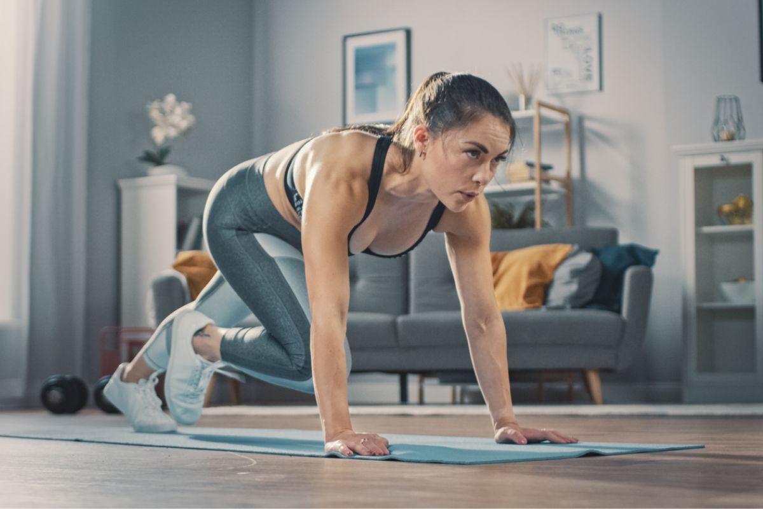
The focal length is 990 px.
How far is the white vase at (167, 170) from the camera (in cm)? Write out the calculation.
Edges: (147, 171), (187, 171)
Physical span ≈ 22.3 cm
Span in pixels = 187 − 147 = 40 px
Distance from the camera = focal length × physical span ÷ span in pixels = 990 × 22.3 ÷ 40 = 551.9 cm
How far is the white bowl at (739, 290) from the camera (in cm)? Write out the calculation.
Edges: (719, 288), (754, 288)
Physical span ≈ 16.0 cm
Span in pixels = 754 − 719 = 35 px
Distance from the camera = focal length × physical span ÷ span in pixels = 990 × 16.0 ÷ 35 = 452.6 cm
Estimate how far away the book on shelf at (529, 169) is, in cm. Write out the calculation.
Edges: (506, 174), (553, 167)
Physical span ≈ 26.0 cm
Span in pixels = √((553 − 506)² + (174 − 167)²) = 48 px
Distance from the camera = focal length × physical span ÷ span in pixels = 990 × 26.0 ÷ 48 = 536.2 cm
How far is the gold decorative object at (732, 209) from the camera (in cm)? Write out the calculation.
Edges: (717, 209), (752, 209)
Physical span ≈ 16.4 cm
Span in pixels = 752 − 717 = 35 px
Distance from the camera = focal length × physical span ÷ span in pixels = 990 × 16.4 ÷ 35 = 463.9 cm
